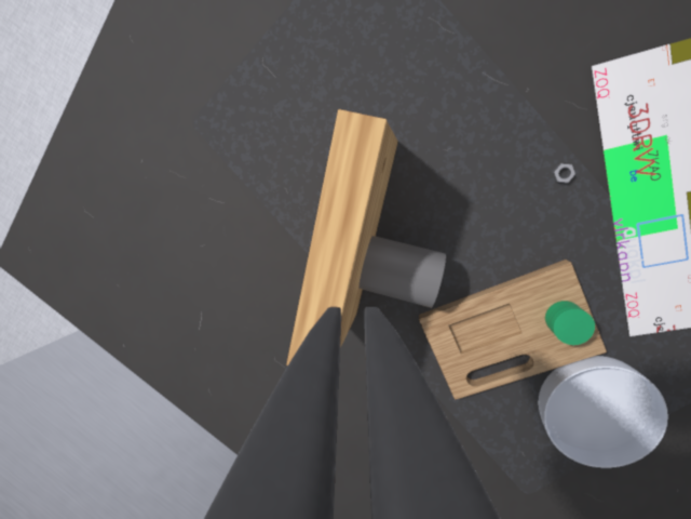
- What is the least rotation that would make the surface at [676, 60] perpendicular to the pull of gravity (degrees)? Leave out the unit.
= 0
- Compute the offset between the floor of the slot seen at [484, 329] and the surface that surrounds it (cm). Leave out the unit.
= 0.6
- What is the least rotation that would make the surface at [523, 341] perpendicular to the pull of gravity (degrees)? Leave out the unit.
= 1
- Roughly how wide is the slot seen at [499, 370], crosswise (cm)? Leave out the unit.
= 1.5
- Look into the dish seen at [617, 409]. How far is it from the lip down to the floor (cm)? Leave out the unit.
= 1.8
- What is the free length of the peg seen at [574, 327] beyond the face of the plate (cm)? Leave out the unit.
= 2.1
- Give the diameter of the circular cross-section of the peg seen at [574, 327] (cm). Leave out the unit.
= 2.8
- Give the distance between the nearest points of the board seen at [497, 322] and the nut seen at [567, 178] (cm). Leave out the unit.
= 6.1
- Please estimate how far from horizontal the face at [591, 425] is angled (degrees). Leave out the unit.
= 0
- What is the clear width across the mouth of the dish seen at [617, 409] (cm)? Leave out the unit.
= 8.6
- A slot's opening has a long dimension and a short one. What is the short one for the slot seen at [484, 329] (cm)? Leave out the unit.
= 2.8
